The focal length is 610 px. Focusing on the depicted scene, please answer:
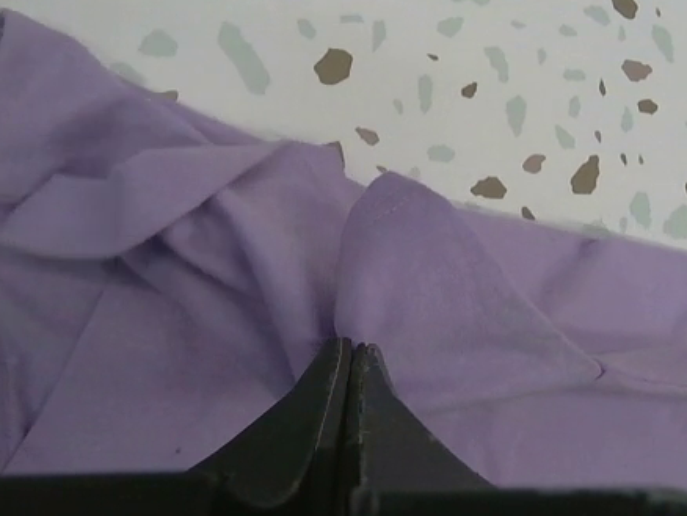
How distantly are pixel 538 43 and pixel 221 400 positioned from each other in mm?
227

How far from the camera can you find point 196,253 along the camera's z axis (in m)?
0.22

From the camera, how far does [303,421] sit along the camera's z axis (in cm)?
9.5

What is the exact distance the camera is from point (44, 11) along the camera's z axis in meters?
0.23

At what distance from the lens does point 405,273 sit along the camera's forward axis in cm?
21.2

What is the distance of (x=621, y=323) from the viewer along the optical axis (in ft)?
0.98

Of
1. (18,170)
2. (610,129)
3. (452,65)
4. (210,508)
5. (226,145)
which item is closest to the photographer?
(210,508)

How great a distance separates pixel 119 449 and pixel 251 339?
0.199 ft

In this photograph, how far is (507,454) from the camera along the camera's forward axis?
0.28m

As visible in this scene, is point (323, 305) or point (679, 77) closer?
point (323, 305)

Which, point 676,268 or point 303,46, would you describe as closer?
point 303,46

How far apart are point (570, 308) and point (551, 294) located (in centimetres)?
1.2

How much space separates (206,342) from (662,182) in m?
0.25

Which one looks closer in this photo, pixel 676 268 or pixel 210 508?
pixel 210 508

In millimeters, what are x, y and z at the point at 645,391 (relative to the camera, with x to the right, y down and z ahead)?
(156, 69, 304)

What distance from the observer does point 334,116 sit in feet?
0.87

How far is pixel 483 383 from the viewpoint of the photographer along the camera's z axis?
224 mm

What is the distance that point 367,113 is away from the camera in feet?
0.89

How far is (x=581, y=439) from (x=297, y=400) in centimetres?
23.8

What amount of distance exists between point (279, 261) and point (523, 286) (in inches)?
4.83

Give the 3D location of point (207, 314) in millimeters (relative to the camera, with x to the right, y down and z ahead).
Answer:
(-50, 21, 233)

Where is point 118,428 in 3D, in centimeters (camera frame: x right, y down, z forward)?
(-8.1, 6.2, 22.7)

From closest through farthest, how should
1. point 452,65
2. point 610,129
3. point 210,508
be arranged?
point 210,508, point 452,65, point 610,129
